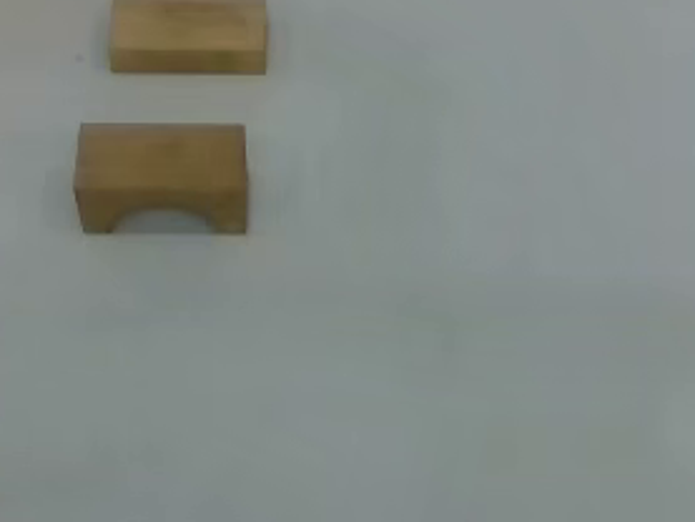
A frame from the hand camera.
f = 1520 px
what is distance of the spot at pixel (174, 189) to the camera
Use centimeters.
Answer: around 55.6 centimeters
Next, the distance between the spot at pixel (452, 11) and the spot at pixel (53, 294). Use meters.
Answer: around 0.207 meters
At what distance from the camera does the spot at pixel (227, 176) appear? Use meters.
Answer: around 0.559 meters
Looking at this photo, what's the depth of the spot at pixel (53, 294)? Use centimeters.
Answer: around 55.4 centimeters
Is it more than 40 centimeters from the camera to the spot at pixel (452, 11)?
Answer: yes
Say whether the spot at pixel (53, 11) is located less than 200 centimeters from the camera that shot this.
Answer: yes
